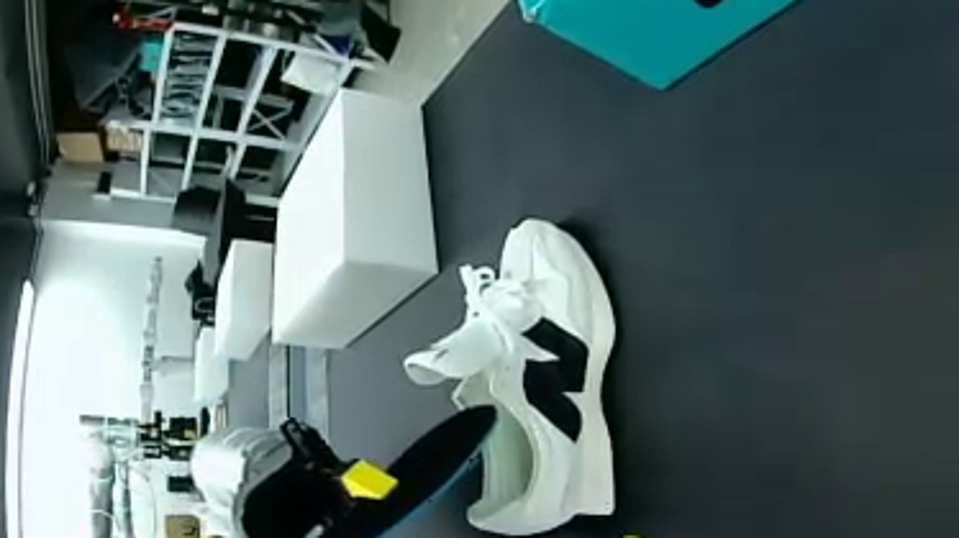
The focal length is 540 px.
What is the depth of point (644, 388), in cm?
42.0
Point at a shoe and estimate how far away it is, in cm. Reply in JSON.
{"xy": [532, 347], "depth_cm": 44.2}
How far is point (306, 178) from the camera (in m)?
0.862
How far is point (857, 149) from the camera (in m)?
0.253
